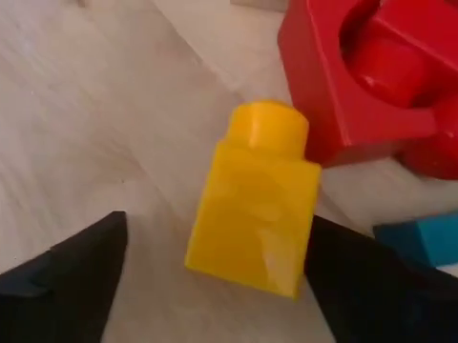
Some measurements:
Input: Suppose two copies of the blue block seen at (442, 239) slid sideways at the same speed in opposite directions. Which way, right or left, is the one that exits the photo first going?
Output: Right.
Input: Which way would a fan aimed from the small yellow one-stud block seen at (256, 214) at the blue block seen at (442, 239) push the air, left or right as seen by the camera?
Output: Right.
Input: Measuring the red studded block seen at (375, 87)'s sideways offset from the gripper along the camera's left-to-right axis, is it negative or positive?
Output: Positive.
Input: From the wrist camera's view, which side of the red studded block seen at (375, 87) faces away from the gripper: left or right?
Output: Right.
